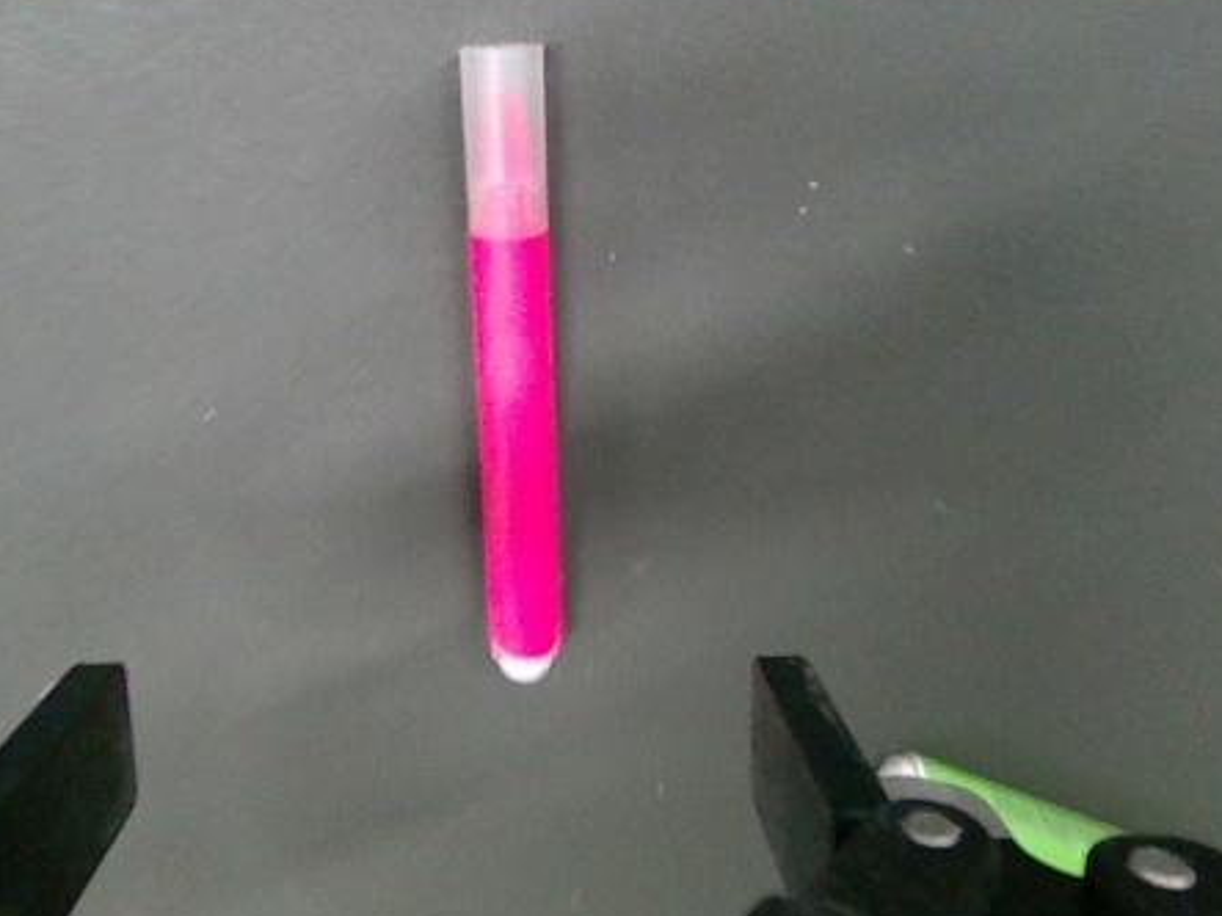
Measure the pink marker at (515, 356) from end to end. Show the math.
Real span ≈ 13.8 cm
Edges: (501, 45), (531, 679)
Apparent span = √((531 − 501)² + (679 − 45)²) = 635 px
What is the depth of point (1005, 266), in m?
0.224
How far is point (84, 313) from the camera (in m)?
0.220
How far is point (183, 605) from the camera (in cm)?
24.0
